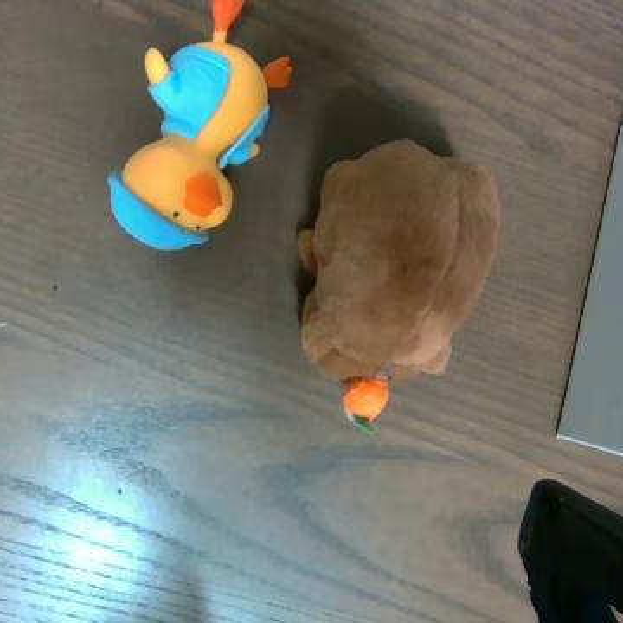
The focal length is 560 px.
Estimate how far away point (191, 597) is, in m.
0.29
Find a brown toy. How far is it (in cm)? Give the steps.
Pixel: (398, 248)
Edge pixels: (339, 380), (435, 156)
Span in the image = √((435 − 339)² + (380 − 156)²) = 244 px
Actual span ≈ 10.7 cm
Depth = focal length × actual span ÷ span in the image = 560 × 10.7 ÷ 244 = 24.6 cm
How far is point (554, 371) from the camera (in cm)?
31.7
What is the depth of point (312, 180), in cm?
30.6
